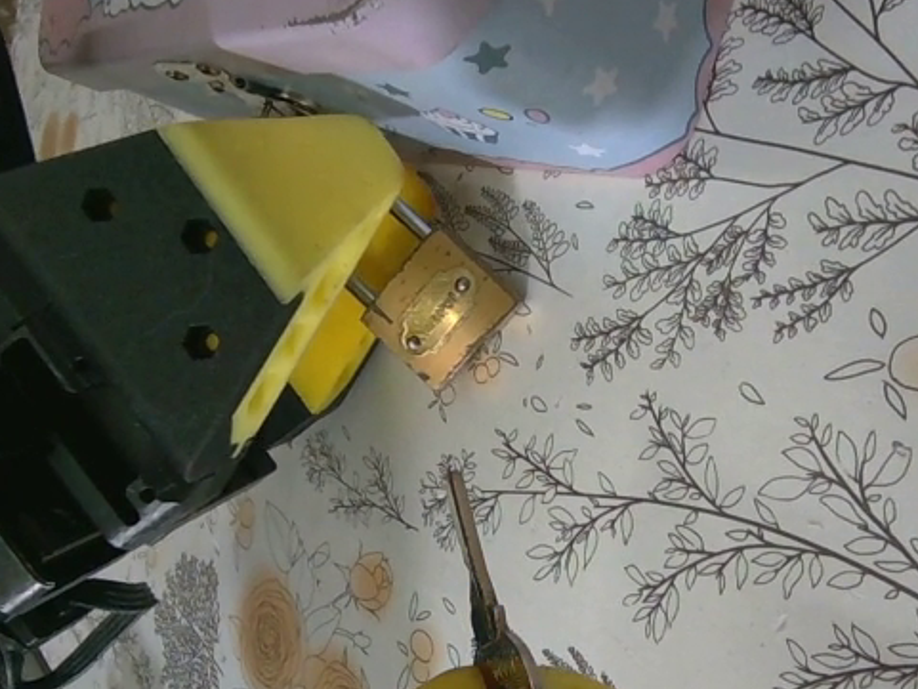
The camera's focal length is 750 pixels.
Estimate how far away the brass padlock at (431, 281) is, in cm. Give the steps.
True size ≈ 2.8 cm
Edge pixels: (380, 338), (464, 247)
Size in pixels = √((464 − 380)² + (338 − 247)²) = 124 px
Distance from the camera = focal length × true size ÷ size in pixels = 750 × 2.8 ÷ 124 = 16.9 cm
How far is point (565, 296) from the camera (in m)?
0.166
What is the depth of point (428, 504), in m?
0.192
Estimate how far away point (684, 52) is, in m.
0.134
